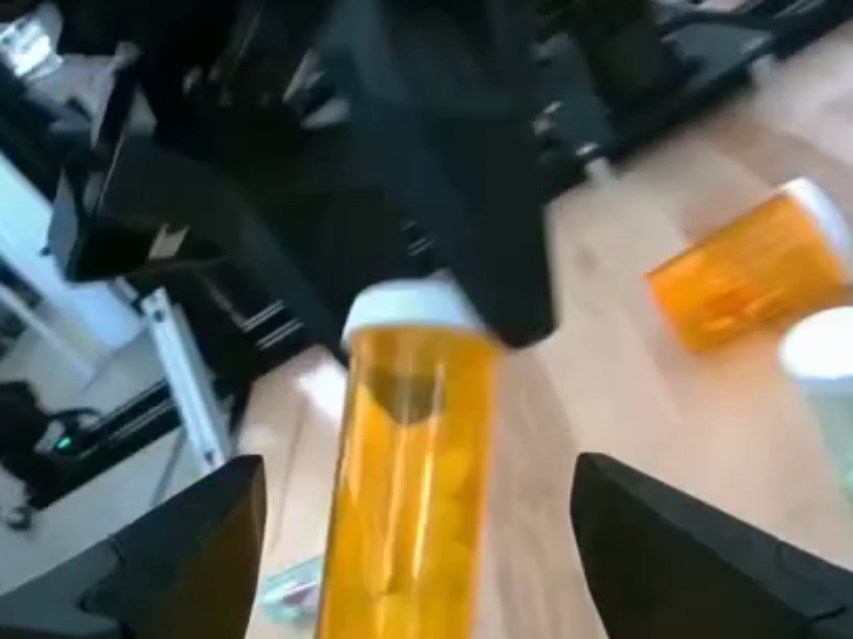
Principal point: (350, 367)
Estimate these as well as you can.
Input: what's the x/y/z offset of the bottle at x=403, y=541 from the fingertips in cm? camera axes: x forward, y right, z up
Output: (-1.5, -0.4, -0.6)
